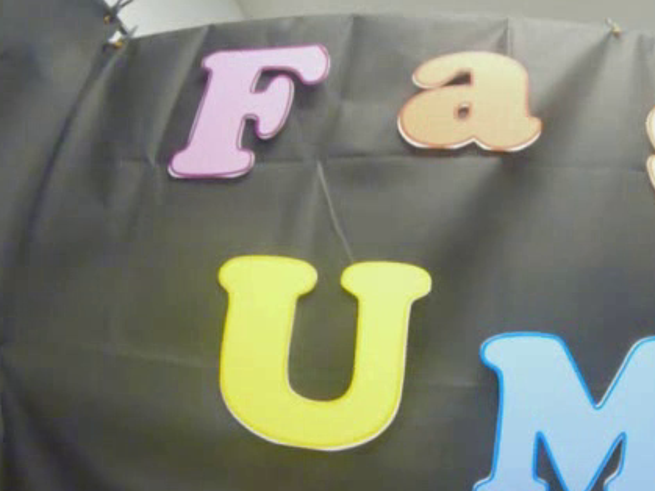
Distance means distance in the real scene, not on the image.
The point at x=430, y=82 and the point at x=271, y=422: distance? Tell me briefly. I get 72.3 cm.
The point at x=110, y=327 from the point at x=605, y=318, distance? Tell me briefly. Roughly 85.3 cm.
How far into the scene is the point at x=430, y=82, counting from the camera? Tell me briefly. Somewhere near 87.8 cm.
